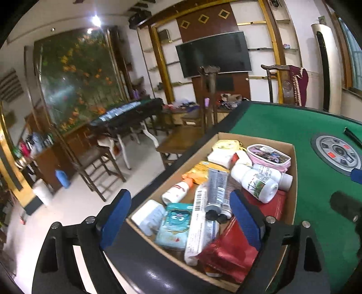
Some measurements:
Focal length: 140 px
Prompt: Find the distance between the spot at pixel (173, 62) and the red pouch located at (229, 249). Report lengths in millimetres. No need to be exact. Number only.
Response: 2979

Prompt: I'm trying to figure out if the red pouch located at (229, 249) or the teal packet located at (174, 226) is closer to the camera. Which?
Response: red pouch

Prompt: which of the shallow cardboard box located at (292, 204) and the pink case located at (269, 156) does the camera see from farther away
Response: pink case

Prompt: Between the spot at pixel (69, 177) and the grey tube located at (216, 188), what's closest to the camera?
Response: grey tube located at (216, 188)

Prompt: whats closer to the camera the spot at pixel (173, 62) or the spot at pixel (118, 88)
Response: spot at pixel (173, 62)

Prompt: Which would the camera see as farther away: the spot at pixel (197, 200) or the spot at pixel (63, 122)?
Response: spot at pixel (63, 122)

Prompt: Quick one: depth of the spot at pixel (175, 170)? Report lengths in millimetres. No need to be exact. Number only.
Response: 328

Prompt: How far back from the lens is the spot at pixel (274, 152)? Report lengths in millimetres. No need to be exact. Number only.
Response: 241

